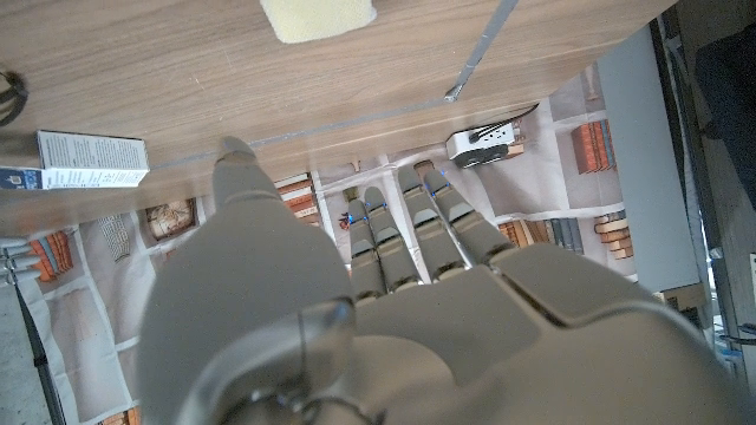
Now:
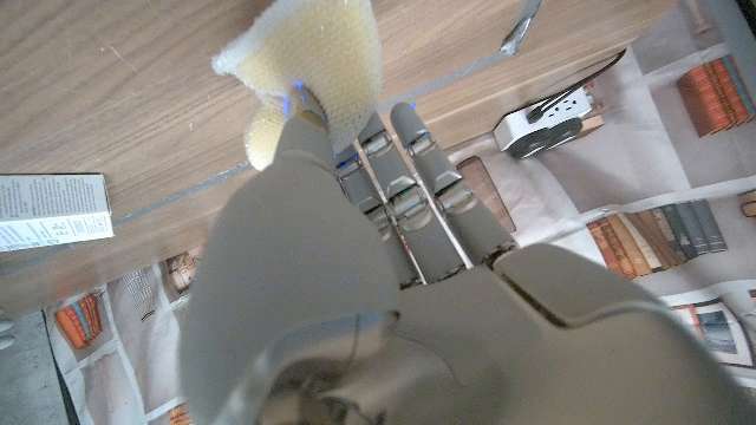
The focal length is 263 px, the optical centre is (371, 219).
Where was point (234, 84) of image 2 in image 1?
[261, 100]
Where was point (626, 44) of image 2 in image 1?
[540, 100]
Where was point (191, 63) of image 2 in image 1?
[239, 88]
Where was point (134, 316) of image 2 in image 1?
[107, 257]
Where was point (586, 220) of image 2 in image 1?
[498, 221]
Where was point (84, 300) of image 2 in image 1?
[52, 236]
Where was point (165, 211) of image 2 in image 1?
[170, 170]
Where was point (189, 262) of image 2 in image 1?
[169, 214]
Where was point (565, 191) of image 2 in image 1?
[489, 198]
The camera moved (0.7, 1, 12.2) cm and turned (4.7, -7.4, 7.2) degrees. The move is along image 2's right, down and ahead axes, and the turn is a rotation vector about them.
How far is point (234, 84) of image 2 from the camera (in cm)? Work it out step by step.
In image 1: (261, 100)
Lens distortion: small, but non-square pixels can throw off triangulation
Estimated depth ≈ 20.5 cm
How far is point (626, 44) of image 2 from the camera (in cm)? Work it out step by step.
In image 1: (540, 100)
Lens distortion: small, but non-square pixels can throw off triangulation
Estimated depth ≈ 37.4 cm
